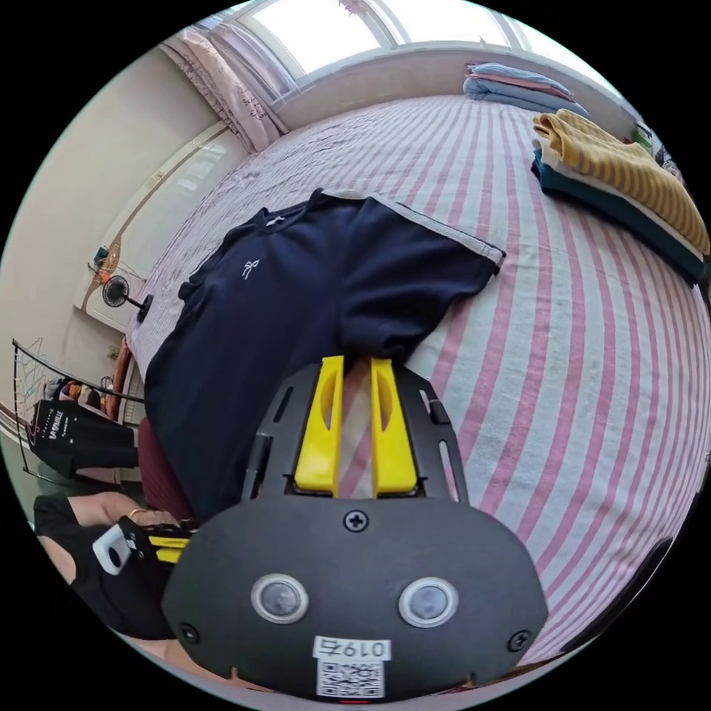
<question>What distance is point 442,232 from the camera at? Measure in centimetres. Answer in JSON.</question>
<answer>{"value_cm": 17.4}</answer>
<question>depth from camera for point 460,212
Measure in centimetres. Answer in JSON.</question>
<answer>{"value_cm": 18.8}</answer>
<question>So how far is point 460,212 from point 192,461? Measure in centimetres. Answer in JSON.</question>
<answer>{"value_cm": 48.7}</answer>
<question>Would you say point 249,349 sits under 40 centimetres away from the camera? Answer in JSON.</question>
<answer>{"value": true}</answer>
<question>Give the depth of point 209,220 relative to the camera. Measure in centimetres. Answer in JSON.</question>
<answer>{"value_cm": 71.6}</answer>
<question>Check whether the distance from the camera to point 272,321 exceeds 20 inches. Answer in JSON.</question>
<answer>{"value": false}</answer>
